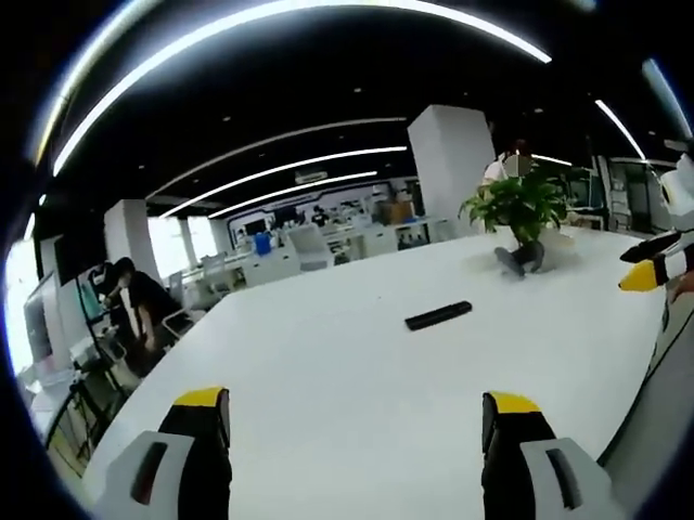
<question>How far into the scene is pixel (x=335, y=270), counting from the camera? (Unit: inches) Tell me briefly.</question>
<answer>From where the picture was taken, pixel (x=335, y=270) is about 42.2 in away.</answer>
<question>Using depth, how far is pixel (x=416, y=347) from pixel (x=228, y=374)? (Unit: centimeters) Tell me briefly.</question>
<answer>Straight-line distance, pixel (x=416, y=347) to pixel (x=228, y=374): 37.9 cm.</answer>
